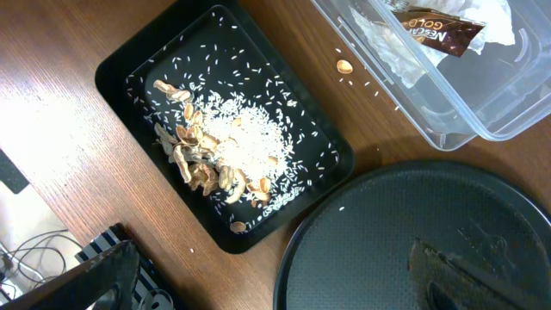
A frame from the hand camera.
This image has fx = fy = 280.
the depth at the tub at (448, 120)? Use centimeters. around 34 centimeters
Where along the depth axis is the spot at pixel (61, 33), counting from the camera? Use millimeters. around 355 millimeters
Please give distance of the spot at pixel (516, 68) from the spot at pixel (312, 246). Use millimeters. around 332 millimeters
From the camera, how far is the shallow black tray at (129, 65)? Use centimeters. around 34 centimeters
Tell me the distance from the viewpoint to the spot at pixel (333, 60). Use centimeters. around 35 centimeters
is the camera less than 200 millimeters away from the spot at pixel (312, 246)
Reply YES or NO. NO
